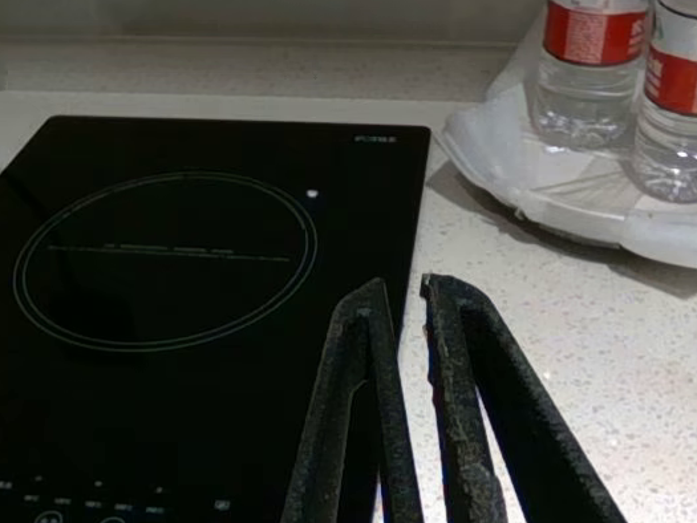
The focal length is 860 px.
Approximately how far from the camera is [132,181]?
596 mm

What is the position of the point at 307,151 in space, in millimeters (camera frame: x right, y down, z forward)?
(-30, -77, 616)

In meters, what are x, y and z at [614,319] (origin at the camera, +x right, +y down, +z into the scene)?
(0.146, 0.032, 0.468)

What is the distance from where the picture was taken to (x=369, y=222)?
1.782 ft

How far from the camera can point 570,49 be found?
1.726ft

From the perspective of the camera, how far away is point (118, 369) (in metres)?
0.442

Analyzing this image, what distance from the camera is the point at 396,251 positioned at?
518 mm

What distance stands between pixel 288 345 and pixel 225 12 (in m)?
0.345

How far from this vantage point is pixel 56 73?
28.36 inches

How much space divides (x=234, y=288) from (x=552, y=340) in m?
0.182

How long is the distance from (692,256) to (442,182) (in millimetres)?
179

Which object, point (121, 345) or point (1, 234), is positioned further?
point (1, 234)

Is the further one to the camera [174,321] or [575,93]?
[575,93]

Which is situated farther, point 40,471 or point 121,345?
point 121,345

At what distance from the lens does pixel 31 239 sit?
54.5 centimetres

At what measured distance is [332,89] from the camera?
2.247ft

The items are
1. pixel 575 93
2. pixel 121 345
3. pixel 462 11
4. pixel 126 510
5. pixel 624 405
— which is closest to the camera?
pixel 126 510

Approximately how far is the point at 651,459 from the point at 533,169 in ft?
0.672

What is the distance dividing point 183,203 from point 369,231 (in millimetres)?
128

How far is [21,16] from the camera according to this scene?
71.4cm

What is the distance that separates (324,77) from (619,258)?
0.954ft

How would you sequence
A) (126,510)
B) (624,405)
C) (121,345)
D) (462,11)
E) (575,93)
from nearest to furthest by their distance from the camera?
(126,510) < (624,405) < (121,345) < (575,93) < (462,11)

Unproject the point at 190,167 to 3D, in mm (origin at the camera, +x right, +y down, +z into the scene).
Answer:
(-112, -65, 606)
